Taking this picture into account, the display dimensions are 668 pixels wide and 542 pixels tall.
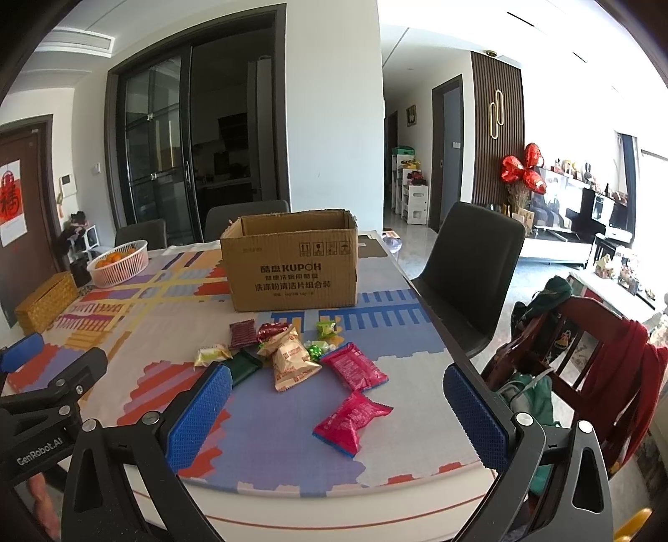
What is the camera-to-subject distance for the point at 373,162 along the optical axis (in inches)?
58.20

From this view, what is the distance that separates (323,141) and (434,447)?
62.79 inches

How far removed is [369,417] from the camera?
0.25 metres

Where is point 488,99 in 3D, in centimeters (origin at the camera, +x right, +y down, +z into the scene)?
(152.1, -189.9, 174.2)

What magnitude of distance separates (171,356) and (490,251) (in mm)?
857

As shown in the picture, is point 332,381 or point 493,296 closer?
point 332,381

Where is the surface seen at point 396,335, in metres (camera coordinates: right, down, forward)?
(0.095, 0.079, 0.403)

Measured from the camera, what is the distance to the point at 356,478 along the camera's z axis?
0.20 m

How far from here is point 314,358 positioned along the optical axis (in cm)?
34.7

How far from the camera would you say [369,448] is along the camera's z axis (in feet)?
0.76

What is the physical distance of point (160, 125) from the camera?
129.9 centimetres

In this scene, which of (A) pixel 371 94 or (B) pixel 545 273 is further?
(B) pixel 545 273

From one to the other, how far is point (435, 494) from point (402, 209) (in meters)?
4.16

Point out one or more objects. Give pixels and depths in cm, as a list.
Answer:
- open brown cardboard box [292,267]: 42.8 cm

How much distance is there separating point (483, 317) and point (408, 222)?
10.854 ft

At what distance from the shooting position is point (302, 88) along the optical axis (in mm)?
1211

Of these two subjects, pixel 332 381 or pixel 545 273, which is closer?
pixel 332 381

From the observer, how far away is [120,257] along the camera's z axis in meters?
0.63
